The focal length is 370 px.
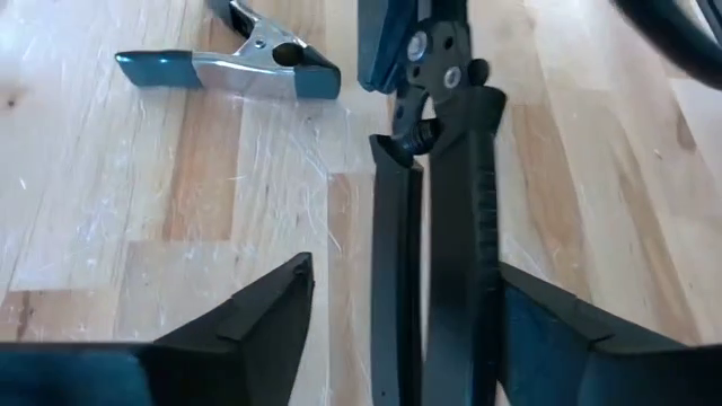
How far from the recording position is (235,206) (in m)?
0.17

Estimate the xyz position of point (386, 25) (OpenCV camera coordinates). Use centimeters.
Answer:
(0.7, -5.7, 11.5)

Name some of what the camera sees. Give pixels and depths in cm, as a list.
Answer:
- blue-tipped spring clamp [225, 62]: 17.6 cm

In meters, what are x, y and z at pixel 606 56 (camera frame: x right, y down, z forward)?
(0.159, -0.098, 0.237)

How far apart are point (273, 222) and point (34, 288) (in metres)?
0.10

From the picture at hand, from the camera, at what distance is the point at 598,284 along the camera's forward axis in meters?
0.18

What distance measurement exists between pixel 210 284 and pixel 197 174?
54 mm

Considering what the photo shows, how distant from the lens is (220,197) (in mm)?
172

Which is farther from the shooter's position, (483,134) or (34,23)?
(34,23)

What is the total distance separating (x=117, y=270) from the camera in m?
0.15

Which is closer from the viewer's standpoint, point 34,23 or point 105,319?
point 105,319

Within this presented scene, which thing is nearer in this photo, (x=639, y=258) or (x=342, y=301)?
(x=342, y=301)

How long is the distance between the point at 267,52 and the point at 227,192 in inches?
2.82

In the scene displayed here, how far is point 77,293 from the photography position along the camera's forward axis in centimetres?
15.0

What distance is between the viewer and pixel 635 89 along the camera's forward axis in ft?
0.75

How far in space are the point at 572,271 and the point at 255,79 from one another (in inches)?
7.22

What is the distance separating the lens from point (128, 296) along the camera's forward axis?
15.2 centimetres

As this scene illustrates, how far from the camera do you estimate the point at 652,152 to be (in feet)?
0.69
